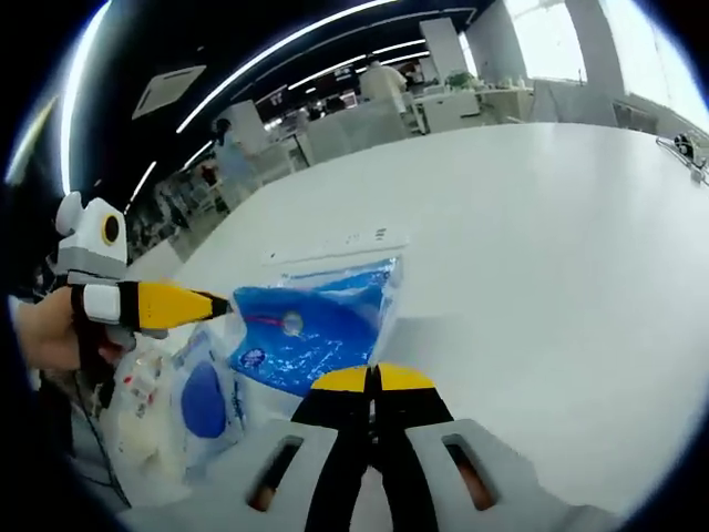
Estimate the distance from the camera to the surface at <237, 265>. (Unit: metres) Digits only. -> 0.42
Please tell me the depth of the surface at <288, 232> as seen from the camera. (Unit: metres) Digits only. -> 0.44
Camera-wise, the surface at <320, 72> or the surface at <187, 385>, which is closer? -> surface at <187, 385>
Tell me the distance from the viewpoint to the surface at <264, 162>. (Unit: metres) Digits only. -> 2.53
